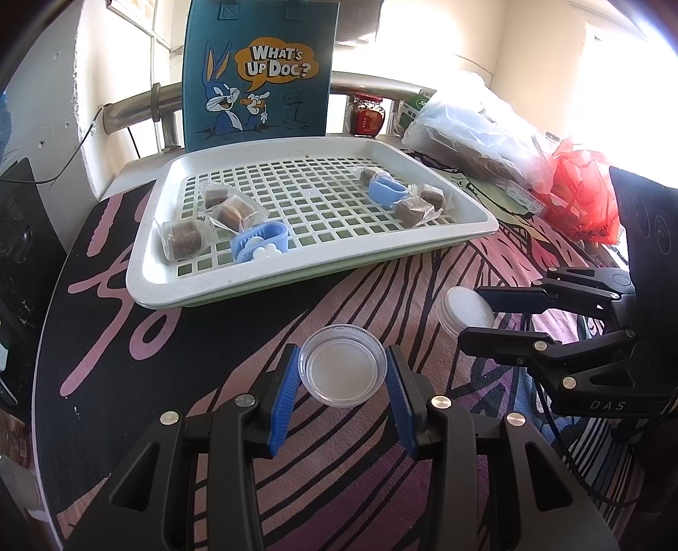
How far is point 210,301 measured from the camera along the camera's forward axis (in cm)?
15.3

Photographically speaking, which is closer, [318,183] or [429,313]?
[429,313]

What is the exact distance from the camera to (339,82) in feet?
1.48

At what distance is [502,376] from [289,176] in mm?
287

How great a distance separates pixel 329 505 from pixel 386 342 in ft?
0.33

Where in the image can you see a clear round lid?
[342,370]

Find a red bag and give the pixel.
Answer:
(581, 191)

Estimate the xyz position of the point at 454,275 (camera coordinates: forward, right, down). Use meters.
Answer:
(0.208, 0.098, -0.008)

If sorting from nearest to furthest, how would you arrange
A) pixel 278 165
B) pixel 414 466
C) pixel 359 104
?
pixel 414 466 < pixel 278 165 < pixel 359 104

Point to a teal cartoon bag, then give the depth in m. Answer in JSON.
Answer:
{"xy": [259, 72], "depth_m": 0.308}

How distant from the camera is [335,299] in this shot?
0.17 metres

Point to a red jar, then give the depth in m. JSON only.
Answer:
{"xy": [365, 118], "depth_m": 0.478}

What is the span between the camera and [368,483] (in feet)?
0.32

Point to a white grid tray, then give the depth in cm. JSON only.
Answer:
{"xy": [311, 257], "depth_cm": 14.3}

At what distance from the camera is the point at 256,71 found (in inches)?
12.00

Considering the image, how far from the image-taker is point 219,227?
0.18 meters

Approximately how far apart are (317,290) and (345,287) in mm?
20

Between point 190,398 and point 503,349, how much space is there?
0.17m

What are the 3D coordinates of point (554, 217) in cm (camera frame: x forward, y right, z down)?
(33.6, 38.3, -11.9)

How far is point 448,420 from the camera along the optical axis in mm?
66

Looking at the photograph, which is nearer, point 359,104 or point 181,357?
point 181,357

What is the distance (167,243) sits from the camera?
145 millimetres
